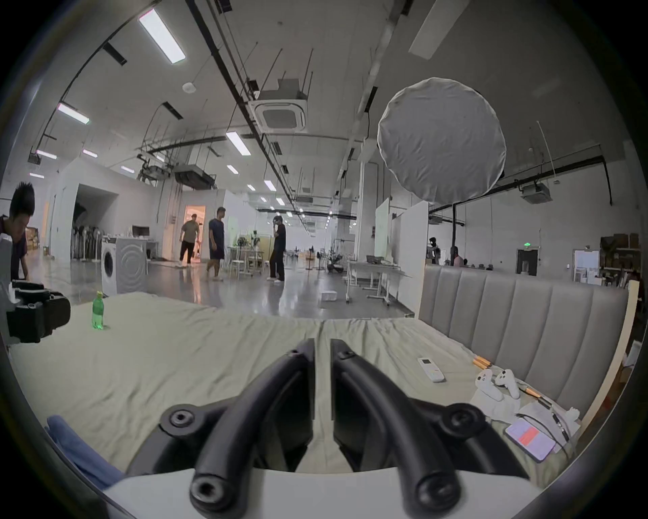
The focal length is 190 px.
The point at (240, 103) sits 265 cm from the camera.
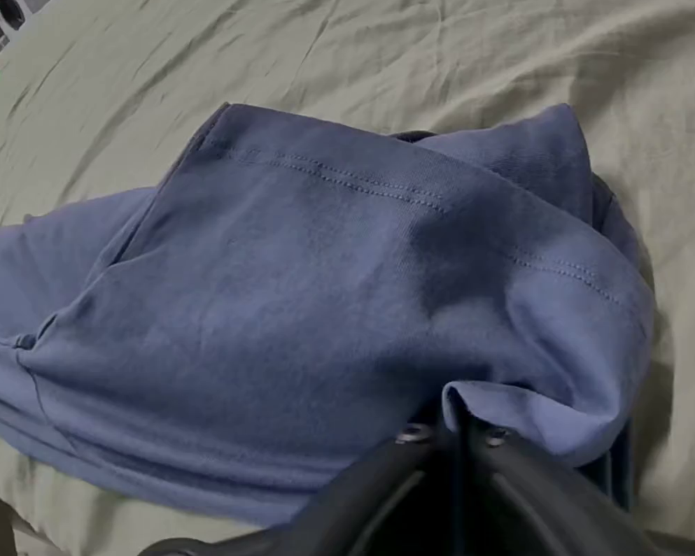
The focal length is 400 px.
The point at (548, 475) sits 6 cm from the camera.
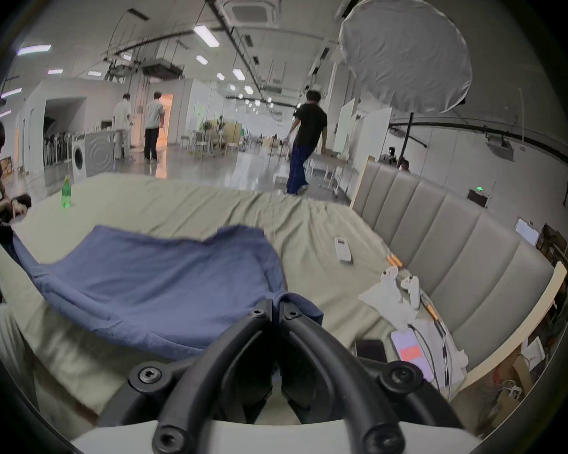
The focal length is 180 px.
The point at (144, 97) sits 438 cm from the camera.
